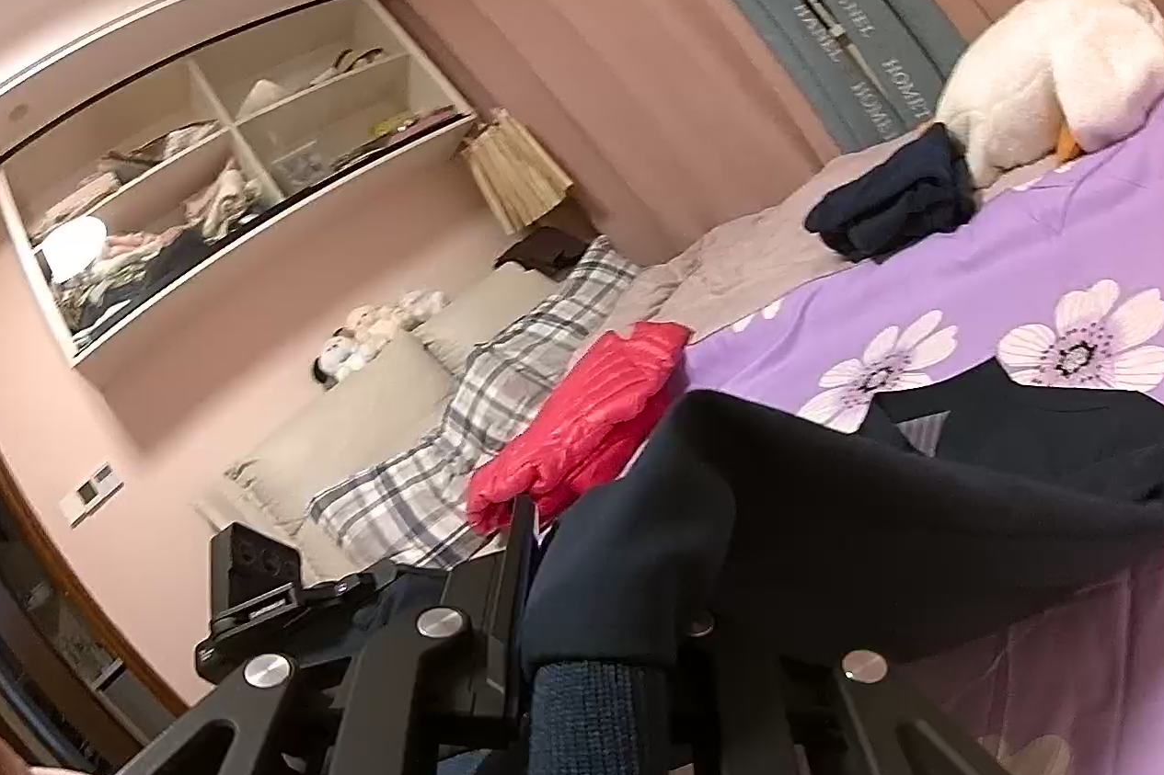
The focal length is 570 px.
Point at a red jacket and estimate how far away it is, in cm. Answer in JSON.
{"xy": [606, 406], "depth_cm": 106.6}
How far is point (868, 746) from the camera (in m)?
0.049
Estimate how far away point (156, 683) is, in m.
1.266
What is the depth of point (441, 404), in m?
1.557
